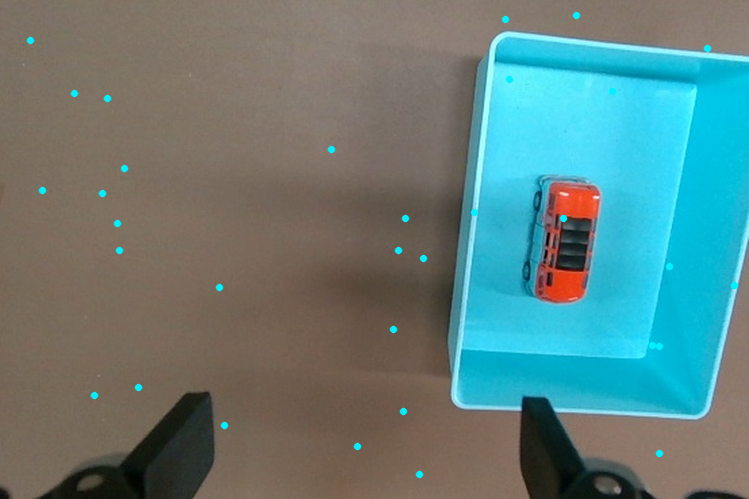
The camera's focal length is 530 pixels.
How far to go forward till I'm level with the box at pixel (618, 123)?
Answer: approx. 368 millimetres
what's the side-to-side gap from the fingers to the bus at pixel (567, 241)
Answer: 162 millimetres to the right
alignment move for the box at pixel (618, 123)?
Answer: 225 millimetres to the right / 113 millimetres up
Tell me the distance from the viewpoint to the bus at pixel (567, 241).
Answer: approx. 481 millimetres
